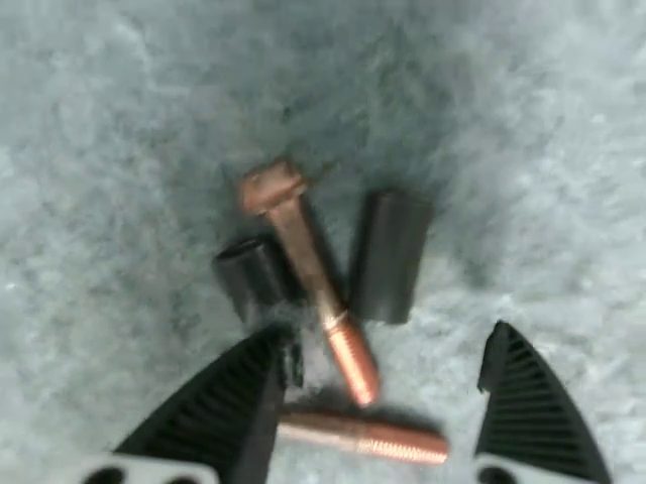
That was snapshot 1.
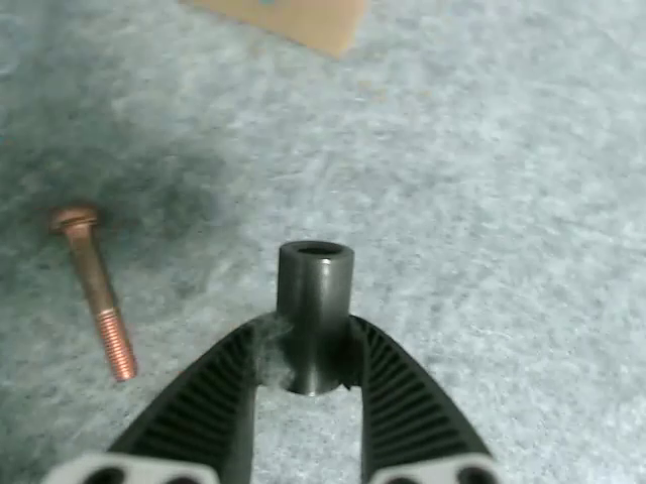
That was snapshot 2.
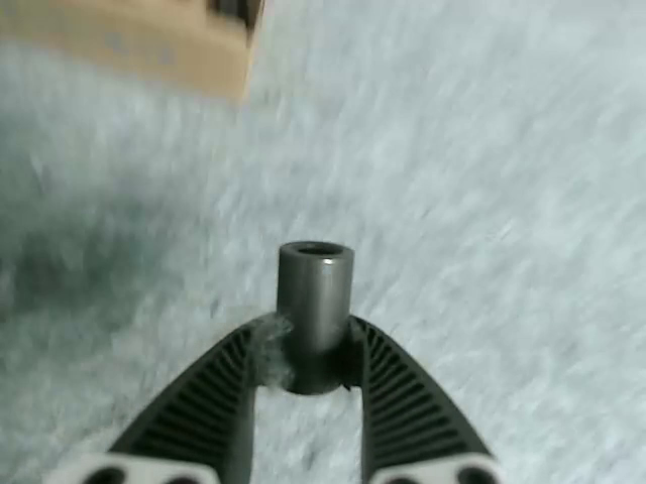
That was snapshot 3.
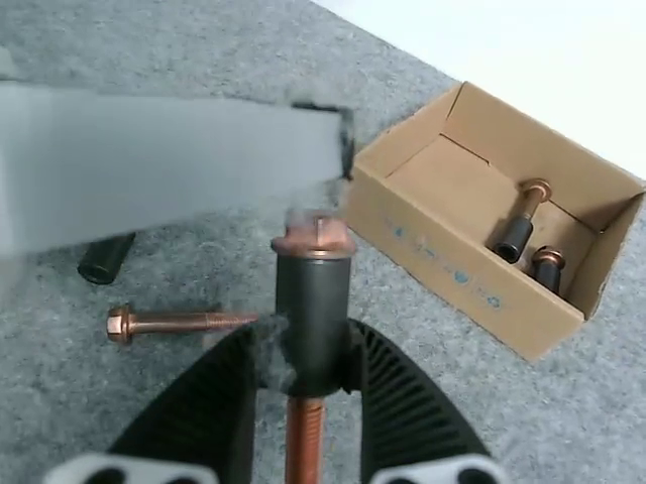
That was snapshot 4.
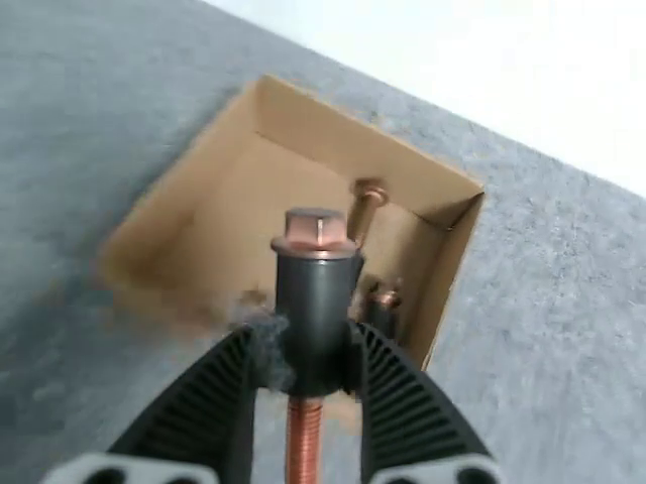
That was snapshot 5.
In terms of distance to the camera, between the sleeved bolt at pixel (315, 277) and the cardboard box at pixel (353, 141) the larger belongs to the cardboard box.
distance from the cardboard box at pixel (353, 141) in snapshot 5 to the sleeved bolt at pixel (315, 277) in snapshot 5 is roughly 20.6 centimetres
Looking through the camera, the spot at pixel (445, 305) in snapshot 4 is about 29.1 centimetres away.
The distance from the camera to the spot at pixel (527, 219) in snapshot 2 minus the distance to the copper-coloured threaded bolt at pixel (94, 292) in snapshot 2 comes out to 4.4 centimetres.
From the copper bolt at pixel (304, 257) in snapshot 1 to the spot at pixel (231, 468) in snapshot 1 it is 5.6 centimetres.
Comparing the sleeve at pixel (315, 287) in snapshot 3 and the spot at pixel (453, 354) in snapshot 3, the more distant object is the spot at pixel (453, 354) in snapshot 3.
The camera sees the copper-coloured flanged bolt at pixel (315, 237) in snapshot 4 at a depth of 10.6 centimetres.
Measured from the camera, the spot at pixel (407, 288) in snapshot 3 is 25.9 centimetres away.
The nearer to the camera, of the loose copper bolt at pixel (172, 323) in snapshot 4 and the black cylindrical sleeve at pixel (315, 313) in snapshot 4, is the black cylindrical sleeve.
